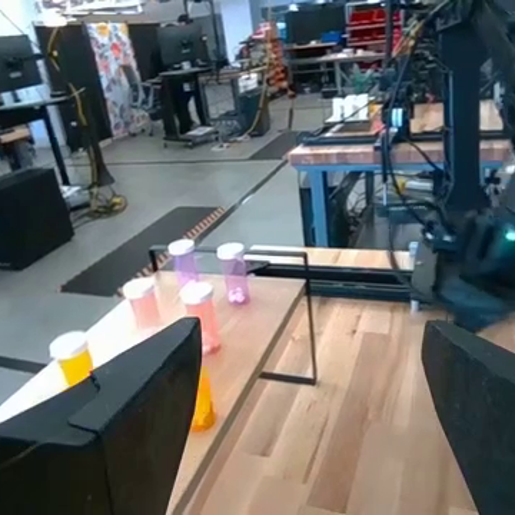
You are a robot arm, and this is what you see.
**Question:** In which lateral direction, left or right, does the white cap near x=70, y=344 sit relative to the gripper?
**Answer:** left

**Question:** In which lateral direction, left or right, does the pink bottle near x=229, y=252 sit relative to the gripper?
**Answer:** left

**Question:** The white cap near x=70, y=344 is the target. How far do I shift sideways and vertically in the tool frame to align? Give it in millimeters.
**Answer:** left by 167 millimeters and down by 121 millimeters

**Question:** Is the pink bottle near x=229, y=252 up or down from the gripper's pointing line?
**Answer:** down

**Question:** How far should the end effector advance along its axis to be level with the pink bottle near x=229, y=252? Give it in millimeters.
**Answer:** 350 millimeters

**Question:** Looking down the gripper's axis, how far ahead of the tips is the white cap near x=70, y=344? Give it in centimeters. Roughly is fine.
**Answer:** 21 centimeters

